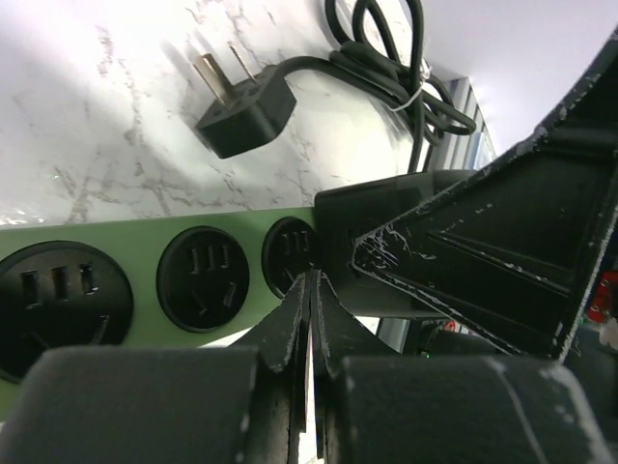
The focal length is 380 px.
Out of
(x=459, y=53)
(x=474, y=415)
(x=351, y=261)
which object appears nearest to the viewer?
(x=474, y=415)

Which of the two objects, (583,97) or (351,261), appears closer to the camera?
(583,97)

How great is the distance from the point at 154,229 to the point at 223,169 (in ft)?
0.205

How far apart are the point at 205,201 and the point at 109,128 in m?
0.047

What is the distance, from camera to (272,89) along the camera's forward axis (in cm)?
14.9

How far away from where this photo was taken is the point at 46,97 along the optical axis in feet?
0.394

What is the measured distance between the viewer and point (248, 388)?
33mm

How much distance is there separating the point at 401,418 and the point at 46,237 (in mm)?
101

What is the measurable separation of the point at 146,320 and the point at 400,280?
0.090 meters

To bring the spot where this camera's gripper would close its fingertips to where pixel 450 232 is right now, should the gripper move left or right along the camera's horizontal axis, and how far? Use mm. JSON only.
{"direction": "right", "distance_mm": 48}

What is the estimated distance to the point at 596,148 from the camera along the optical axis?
0.092 meters

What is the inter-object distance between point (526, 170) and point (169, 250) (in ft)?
0.363

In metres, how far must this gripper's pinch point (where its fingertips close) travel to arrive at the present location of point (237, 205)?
0.056

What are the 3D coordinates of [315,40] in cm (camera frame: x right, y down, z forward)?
(0.0, -11.4, 22.1)

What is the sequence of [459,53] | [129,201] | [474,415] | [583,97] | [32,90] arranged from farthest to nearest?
[459,53] > [129,201] > [32,90] > [583,97] > [474,415]

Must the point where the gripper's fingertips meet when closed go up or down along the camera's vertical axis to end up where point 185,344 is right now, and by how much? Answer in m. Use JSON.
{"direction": "down", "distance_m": 0.018}

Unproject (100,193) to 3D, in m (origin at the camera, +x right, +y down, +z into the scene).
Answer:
(-0.076, -0.014, 0.133)

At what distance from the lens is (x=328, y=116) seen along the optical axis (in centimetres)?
23.3

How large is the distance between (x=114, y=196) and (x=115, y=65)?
0.156ft

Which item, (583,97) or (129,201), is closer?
(583,97)

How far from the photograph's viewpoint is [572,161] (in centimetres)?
10.0

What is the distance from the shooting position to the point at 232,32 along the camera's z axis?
17.5cm

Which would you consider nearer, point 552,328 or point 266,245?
point 552,328

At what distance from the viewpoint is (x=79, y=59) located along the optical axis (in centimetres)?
12.7

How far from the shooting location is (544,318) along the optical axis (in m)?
0.109

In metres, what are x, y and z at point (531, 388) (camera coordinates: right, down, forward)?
(0.018, 0.013, 0.032)

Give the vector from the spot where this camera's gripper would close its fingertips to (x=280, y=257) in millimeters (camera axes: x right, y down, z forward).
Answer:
(-13, -9, 10)
